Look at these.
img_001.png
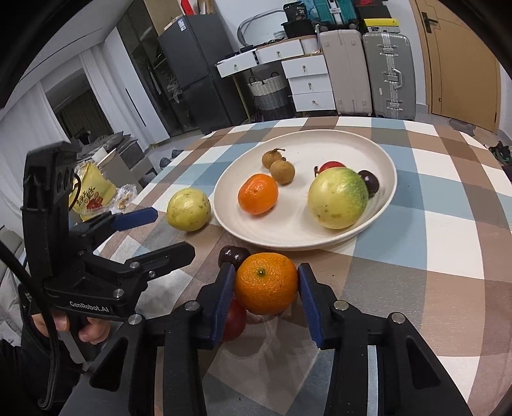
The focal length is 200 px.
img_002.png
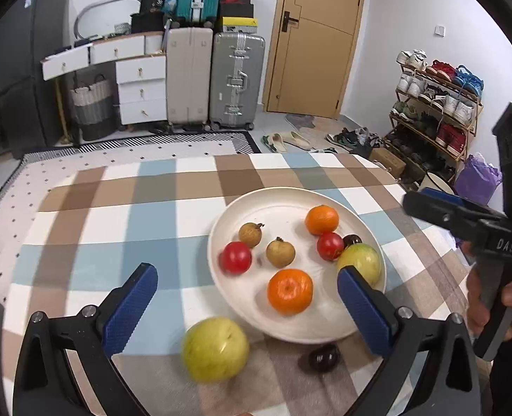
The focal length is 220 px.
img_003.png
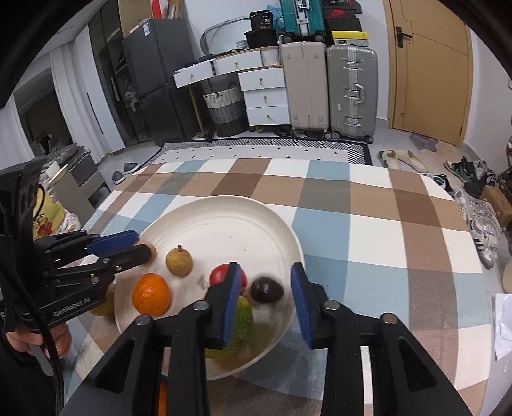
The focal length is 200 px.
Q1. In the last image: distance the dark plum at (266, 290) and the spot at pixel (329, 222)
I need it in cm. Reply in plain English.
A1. Straight-line distance, the dark plum at (266, 290) to the spot at pixel (329, 222): 11.3 cm.

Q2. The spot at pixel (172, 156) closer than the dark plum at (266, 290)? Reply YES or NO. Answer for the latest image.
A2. NO

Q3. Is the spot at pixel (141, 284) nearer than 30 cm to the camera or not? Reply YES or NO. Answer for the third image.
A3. YES

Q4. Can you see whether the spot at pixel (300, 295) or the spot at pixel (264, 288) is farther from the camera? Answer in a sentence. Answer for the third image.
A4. Seen from the camera, of the spot at pixel (300, 295) and the spot at pixel (264, 288) the further one is the spot at pixel (264, 288).

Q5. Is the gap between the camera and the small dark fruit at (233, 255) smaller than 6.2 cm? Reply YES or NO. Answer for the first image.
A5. NO

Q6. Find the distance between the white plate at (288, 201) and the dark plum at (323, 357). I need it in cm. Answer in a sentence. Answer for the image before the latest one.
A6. The direct distance between the white plate at (288, 201) and the dark plum at (323, 357) works out to 19.9 cm.

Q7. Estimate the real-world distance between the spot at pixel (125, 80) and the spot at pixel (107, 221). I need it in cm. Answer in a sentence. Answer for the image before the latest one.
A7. In the real scene, the spot at pixel (125, 80) and the spot at pixel (107, 221) are separated by 134.7 cm, point to point.

